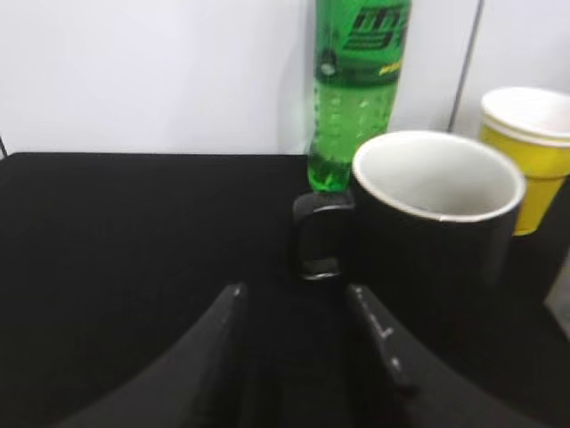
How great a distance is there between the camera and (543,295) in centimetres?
25.8

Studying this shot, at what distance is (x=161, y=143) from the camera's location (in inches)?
14.93

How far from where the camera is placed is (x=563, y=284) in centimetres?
23.9

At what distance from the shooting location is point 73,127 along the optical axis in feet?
1.22

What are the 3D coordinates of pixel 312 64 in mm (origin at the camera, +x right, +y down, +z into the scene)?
(21, -104, 341)

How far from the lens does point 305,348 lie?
224 mm

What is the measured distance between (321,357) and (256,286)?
0.06 meters

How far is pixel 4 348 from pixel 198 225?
0.418ft

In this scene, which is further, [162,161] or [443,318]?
[162,161]

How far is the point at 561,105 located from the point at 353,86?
146mm

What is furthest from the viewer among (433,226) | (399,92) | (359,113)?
(399,92)

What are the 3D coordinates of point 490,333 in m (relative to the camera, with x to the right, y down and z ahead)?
(0.109, 0.071, 0.235)

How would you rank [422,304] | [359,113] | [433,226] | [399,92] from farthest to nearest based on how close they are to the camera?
[399,92]
[359,113]
[422,304]
[433,226]

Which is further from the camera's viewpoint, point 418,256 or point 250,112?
point 250,112

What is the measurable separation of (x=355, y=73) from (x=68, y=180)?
234 mm

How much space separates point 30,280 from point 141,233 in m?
0.07

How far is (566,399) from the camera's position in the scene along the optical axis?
205 mm

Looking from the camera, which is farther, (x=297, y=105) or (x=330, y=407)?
(x=297, y=105)

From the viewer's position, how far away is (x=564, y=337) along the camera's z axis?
23.5cm

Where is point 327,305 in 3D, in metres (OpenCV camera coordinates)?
(0.024, 0.060, 0.247)

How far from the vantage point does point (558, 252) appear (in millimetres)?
288

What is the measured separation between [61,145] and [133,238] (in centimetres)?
14.8

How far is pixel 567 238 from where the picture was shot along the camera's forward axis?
11.80 inches
